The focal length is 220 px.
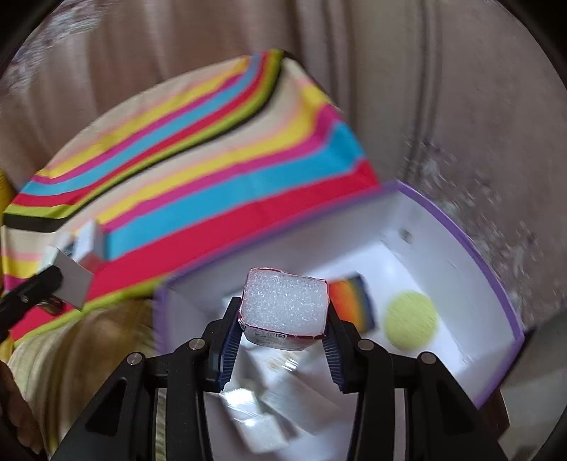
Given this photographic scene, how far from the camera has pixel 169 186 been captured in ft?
1.026

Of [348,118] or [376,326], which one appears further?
[348,118]

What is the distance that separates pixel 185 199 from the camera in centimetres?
28.0

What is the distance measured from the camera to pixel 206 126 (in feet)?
1.447

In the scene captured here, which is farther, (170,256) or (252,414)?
(170,256)

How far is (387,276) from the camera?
278 mm

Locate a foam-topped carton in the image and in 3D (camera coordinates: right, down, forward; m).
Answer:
(284, 305), at (0.002, 0.024, 0.086)

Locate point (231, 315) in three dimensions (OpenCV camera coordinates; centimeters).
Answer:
(-2.1, 3.1, 9.2)

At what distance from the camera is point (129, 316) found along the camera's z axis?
173 mm

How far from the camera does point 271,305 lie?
86 millimetres

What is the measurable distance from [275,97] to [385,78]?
1.631 ft

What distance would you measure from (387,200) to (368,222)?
39 mm

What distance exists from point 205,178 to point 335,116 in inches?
8.35

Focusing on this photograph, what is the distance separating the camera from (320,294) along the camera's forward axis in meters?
0.090

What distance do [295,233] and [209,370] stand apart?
172 millimetres

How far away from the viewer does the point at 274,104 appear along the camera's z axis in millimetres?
360

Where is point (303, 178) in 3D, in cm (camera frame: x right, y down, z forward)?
(3.1, -8.5, 26.8)

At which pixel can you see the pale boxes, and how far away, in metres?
(262,418), 0.165 metres

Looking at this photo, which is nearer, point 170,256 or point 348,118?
point 170,256
